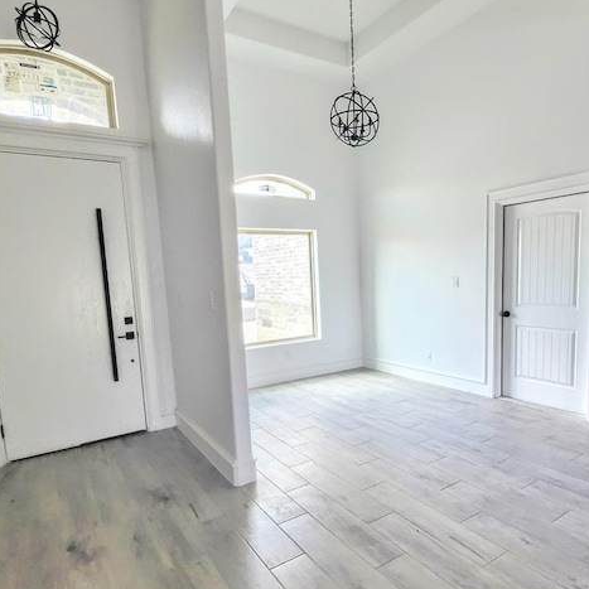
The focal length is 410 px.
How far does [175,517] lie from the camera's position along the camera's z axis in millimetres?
2446

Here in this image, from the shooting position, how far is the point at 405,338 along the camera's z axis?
5.48 metres

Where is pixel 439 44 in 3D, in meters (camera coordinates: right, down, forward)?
(1.63, -2.76, 4.69)

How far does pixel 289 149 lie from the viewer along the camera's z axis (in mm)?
5504

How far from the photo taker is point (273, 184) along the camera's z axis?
559cm

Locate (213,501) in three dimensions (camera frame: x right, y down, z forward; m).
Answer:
(-0.51, 1.32, 2.60)

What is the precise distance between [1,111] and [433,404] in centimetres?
460

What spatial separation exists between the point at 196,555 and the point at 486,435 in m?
2.51

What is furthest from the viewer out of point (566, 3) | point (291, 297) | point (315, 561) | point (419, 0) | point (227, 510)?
point (291, 297)

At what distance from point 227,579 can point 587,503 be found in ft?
6.87

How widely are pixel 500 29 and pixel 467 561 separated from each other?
460 cm

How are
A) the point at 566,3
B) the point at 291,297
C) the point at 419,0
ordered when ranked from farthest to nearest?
the point at 291,297 → the point at 419,0 → the point at 566,3

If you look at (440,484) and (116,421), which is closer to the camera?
(440,484)

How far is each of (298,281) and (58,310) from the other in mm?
3038

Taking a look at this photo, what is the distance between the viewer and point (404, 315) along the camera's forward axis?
18.0 ft

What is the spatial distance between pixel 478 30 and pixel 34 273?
475 centimetres

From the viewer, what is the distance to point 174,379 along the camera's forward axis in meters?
3.94

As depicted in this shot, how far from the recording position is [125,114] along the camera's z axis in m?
3.79

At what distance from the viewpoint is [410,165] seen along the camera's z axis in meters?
5.21

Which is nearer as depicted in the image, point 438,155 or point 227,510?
point 227,510

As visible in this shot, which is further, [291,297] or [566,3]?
[291,297]

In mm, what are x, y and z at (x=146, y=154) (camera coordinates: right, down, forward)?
(-1300, -1232, 3860)

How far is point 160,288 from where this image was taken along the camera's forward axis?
394 centimetres
